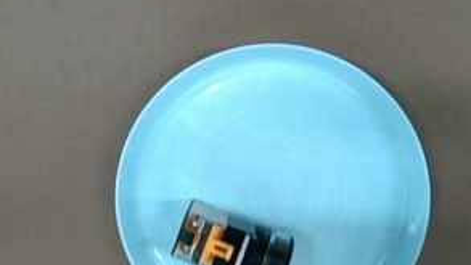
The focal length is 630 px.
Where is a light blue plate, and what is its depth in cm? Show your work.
Location: (280, 135)
Edges: (116, 198), (430, 198)
Size in pixels = 430 − 116 = 314 px
Real size ≈ 18.7 cm
Depth = focal length × real size / size in pixels = 630 × 18.7 / 314 = 37.5 cm
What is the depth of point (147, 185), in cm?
38.6
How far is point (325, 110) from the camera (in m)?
0.37
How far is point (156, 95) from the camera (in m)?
0.37
